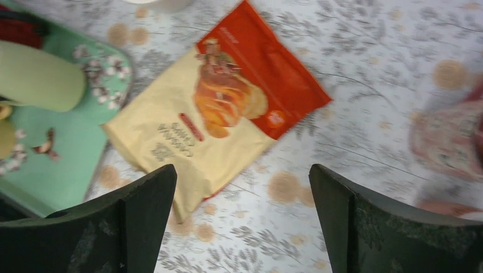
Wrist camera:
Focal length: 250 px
### If a printed copy of the photo were rotated by 180 degrees twice, where would the pink floral mug be, left or right?
right

### If you cut the photo in half but wanted to keep the pink floral mug, which half would you keep, right or left?
right

